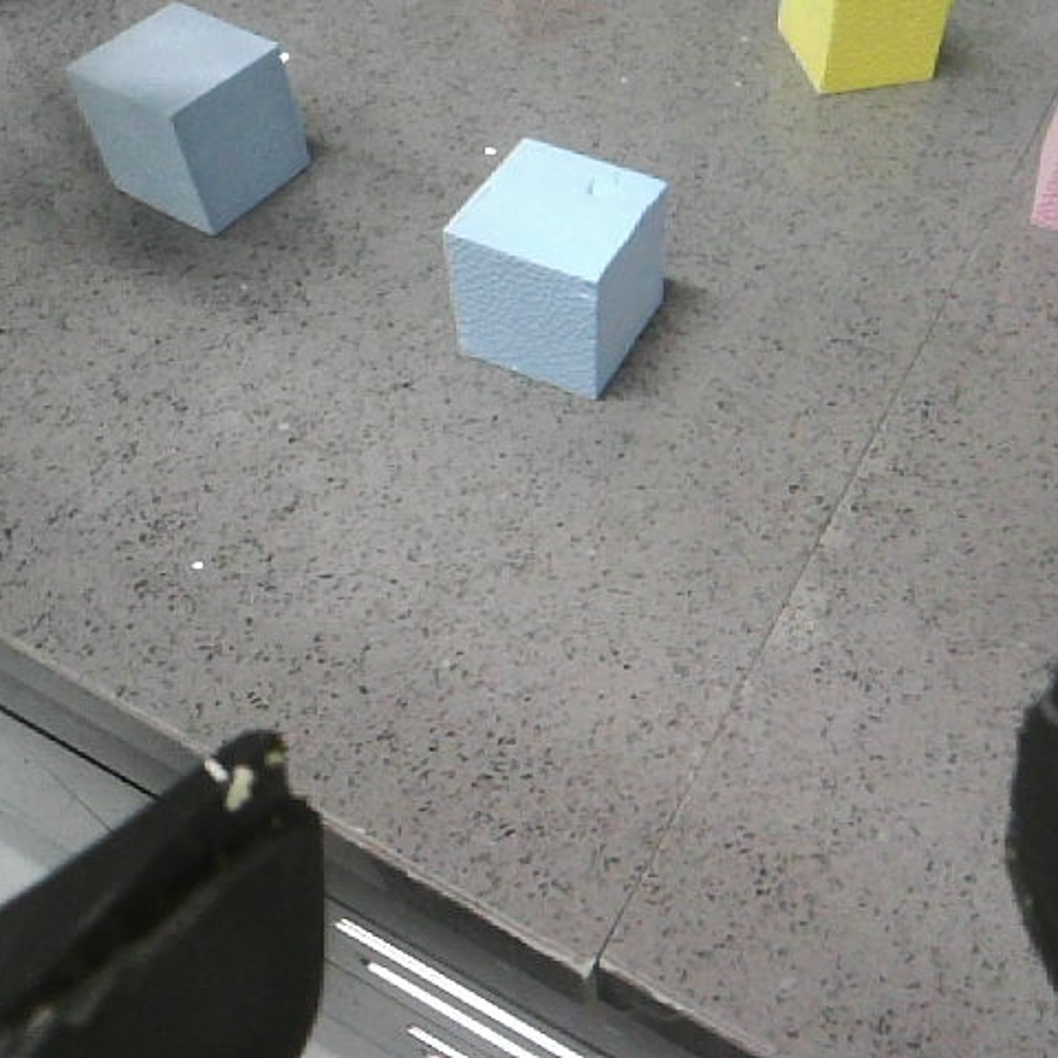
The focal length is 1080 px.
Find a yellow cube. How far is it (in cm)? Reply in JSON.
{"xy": [854, 45], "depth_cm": 51.5}
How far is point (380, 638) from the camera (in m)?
0.34
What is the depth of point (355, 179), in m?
0.48
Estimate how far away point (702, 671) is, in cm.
34.0
